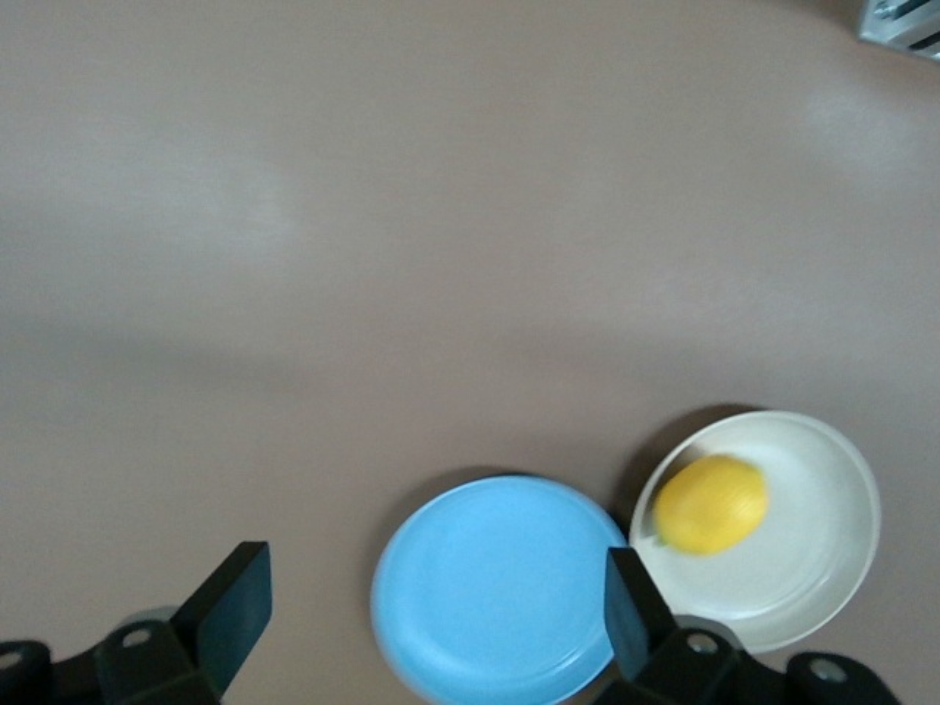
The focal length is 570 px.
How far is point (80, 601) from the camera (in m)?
0.438
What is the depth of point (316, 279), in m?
0.415
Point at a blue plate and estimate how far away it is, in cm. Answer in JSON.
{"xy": [488, 588], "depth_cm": 44.9}
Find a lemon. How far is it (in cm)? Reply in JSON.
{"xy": [710, 507], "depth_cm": 38.9}
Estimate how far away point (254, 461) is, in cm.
43.1
